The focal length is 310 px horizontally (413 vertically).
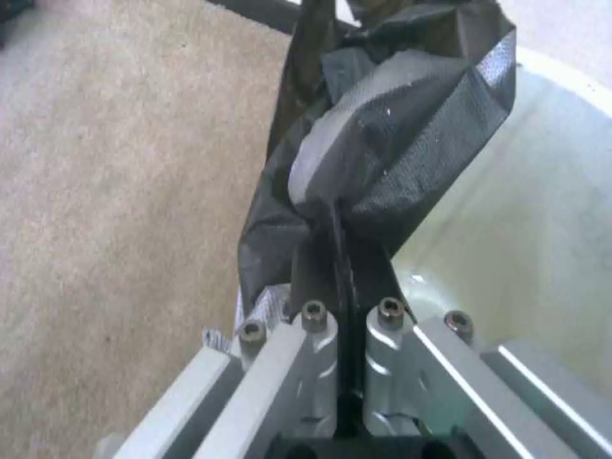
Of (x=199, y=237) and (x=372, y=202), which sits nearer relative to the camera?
(x=372, y=202)

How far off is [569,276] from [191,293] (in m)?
0.450

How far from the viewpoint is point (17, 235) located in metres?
0.512

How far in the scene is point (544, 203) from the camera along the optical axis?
0.830ft

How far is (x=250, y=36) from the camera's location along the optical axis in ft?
2.087

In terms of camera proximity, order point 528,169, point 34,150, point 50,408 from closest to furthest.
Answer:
point 528,169, point 50,408, point 34,150

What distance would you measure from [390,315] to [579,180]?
224 millimetres

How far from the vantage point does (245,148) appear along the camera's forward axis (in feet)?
1.801

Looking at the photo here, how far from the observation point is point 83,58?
25.14 inches

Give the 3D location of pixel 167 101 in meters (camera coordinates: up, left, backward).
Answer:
(0.185, 0.272, -0.597)

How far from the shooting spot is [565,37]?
1.311ft

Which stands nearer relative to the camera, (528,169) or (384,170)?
(384,170)

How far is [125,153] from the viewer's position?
55.6 centimetres

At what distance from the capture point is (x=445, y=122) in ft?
0.398

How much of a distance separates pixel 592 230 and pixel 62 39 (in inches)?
35.81

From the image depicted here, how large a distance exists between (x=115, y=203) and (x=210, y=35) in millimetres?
327

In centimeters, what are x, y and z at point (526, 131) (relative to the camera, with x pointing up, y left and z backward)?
(5.7, -17.0, -23.9)

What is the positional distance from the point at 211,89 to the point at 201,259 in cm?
26.6

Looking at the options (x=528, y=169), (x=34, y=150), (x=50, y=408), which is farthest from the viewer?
(x=34, y=150)

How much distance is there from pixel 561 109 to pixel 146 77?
0.665 m

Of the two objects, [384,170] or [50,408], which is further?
[50,408]

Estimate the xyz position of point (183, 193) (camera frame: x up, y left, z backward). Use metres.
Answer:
(0.045, 0.211, -0.526)

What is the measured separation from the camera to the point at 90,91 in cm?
60.9
